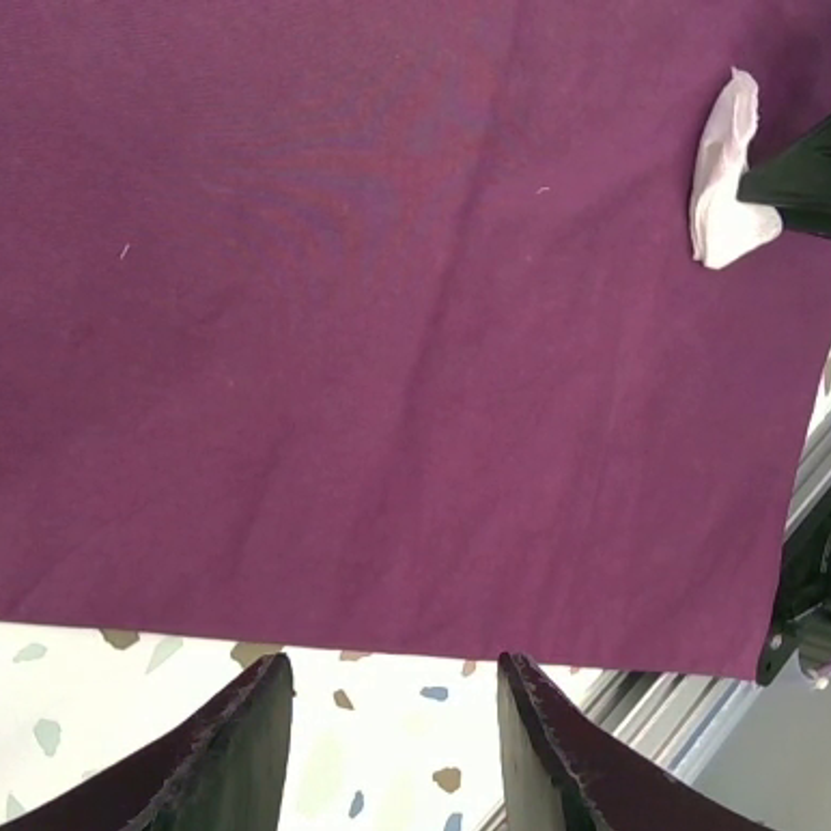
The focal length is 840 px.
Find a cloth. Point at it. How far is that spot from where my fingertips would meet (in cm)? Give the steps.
Where the fingertips would meet: pixel (395, 662), depth: about 14.8 cm
Cloth: pixel (733, 227), depth: about 38.2 cm
Forward = object depth - fingertip depth = 38.2 - 14.8 = 23.4 cm
Right of the fingertips: about 14.1 cm
Down from the fingertips: about -16.0 cm
Straight-line distance = sqrt(forward^2 + right^2 + down^2) = sqrt(23.4^2 + 14.1^2 + (-16.0)^2) = 31.7 cm
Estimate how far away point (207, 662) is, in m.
0.264
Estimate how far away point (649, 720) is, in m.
0.453
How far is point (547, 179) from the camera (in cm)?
31.4
